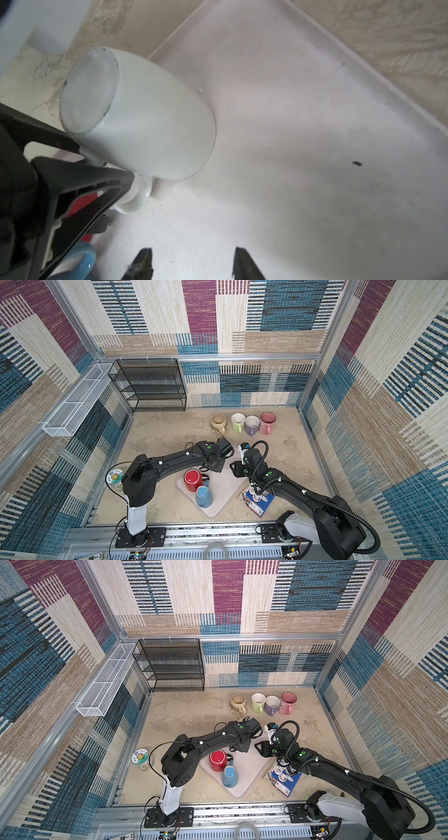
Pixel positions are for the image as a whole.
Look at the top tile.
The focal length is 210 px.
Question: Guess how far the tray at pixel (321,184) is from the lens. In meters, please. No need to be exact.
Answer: About 0.16 meters

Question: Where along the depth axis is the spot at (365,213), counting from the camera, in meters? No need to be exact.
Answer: About 0.15 meters

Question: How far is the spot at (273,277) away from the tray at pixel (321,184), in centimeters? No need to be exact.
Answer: About 7 centimeters

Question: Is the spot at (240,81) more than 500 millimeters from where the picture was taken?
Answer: No

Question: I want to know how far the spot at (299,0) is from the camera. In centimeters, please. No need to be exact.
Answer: About 20 centimeters

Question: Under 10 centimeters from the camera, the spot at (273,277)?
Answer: No

